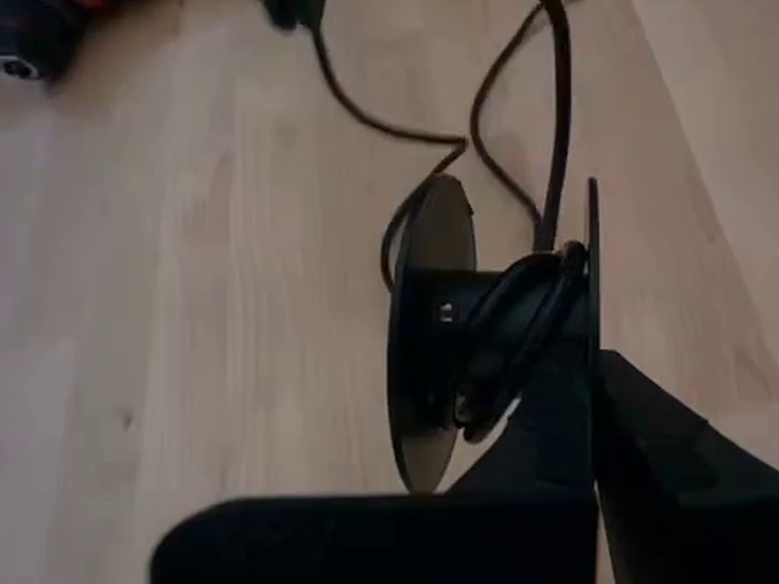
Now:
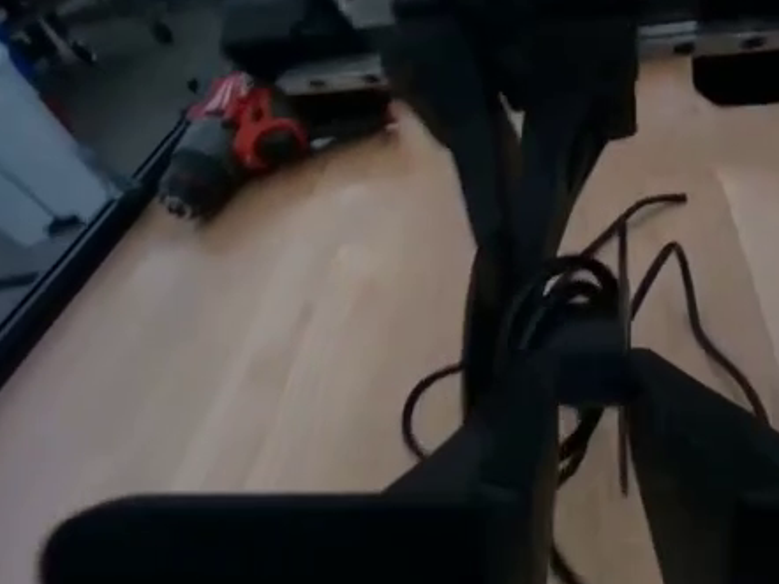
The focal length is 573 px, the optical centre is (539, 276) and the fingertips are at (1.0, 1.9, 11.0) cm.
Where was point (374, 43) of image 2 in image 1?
out of view
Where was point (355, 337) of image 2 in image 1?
[288, 184]
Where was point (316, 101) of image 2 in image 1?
out of view
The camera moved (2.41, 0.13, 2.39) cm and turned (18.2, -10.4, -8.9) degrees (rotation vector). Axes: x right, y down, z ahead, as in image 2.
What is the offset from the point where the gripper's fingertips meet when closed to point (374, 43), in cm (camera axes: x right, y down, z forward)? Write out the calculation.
Same point in image 1: out of view, so can't triangulate
Depth by eye ≈ 17.9 cm
Right of the camera = (x - centre x) * depth / focal length = (374 - 539) * 17.9 / 573 = -5.2 cm
Down from the camera = (y - centre y) * depth / focal length = (43 - 276) * 17.9 / 573 = -7.3 cm
From the fingertips = (right, down, depth) - fingertips = (-5.2, -7.3, 17.9) - (1.0, 1.9, 11.0) = (-6.2, -9.2, 6.9) cm
Between the fingers? no
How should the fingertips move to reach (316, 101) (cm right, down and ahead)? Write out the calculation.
Same point in image 1: out of view, so can't triangulate
Depth by eye ≈ 20.7 cm
Right of the camera = (x - centre x) * depth / focal length = (316 - 539) * 20.7 / 573 = -8.1 cm
Down from the camera = (y - centre y) * depth / focal length = (101 - 276) * 20.7 / 573 = -6.3 cm
From the fingertips = (right, down, depth) - fingertips = (-8.1, -6.3, 20.7) - (1.0, 1.9, 11.0) = (-9.1, -8.2, 9.7) cm
Between the fingers? no
